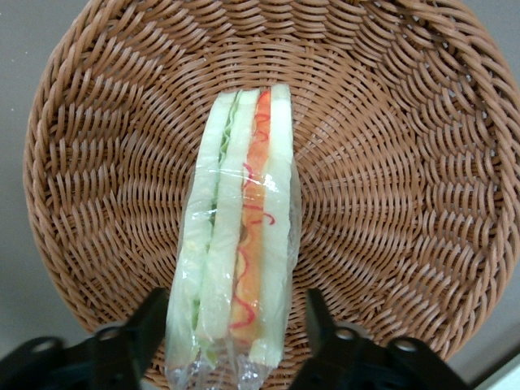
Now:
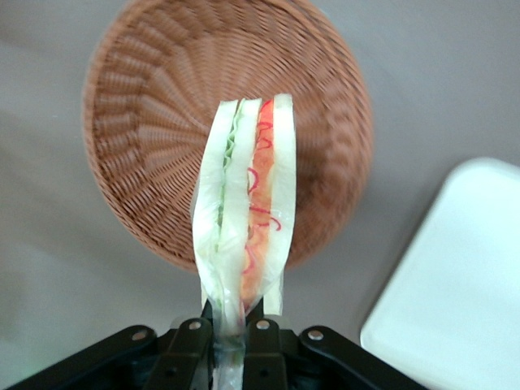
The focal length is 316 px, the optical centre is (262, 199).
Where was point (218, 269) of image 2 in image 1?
moved
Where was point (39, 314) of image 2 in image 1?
out of view
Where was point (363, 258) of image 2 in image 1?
out of view
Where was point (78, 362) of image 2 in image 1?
on the gripper
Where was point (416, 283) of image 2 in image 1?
out of view
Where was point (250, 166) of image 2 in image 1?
moved
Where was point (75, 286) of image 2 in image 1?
out of view
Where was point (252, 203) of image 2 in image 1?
moved
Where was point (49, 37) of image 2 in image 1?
out of view
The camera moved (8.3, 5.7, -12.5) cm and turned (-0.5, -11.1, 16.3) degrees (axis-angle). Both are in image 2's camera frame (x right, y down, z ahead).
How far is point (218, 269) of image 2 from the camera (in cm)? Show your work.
In image 1: it moved, so can't triangulate
Estimated depth: about 12.9 cm
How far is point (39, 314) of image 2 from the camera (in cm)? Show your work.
In image 1: out of view, so can't triangulate
Estimated depth: about 50.2 cm
